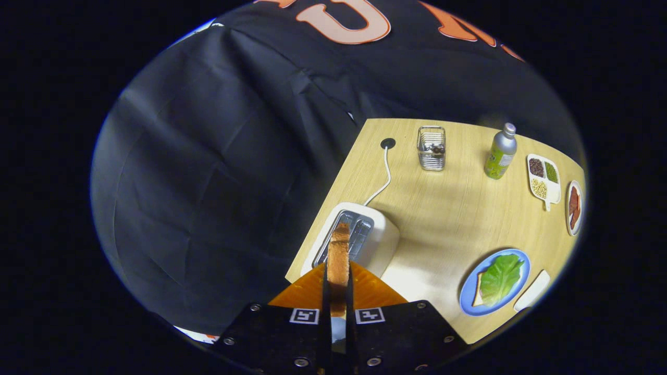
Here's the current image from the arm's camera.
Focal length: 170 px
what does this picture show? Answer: it shows a gripper working at a wooden table set with a toaster, a bottle and several dishes of food.
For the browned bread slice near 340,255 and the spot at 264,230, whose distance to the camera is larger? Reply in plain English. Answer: The spot at 264,230 is the farther one.
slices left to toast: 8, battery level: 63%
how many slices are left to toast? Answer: there are 8 slices left to toast.
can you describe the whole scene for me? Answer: a gripper is holding a brown slice over a white toaster on a light wooden table. around the table there's a blue plate with leafy greens, a bottle, a wire rack and some dishes of food. dark fabric hangs behind and beside the table.
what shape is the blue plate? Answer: it's round.
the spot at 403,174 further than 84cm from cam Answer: no
